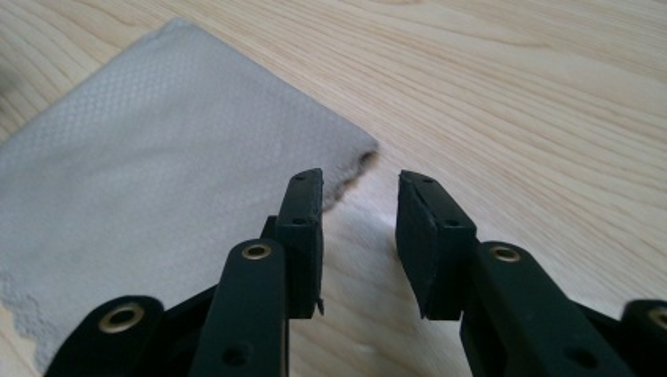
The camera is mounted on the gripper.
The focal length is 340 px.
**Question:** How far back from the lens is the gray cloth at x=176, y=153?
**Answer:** 14.0cm

